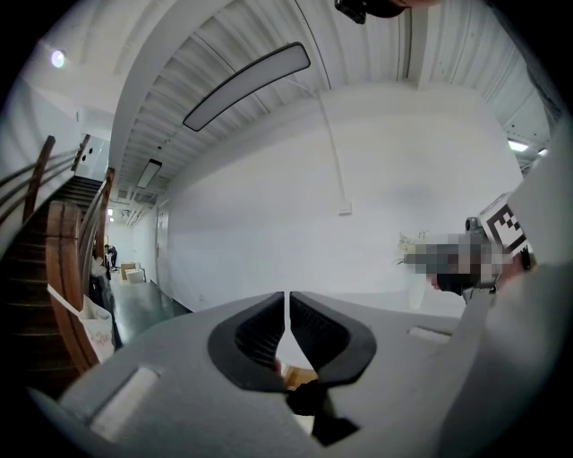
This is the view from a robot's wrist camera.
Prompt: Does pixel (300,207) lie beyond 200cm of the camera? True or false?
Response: false

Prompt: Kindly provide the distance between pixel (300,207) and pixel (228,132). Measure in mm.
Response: 1512mm

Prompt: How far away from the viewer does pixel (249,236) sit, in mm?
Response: 1220mm

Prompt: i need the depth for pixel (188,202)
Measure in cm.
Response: 182.8cm

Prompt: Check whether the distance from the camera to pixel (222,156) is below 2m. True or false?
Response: true

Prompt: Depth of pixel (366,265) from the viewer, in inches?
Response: 31.1in

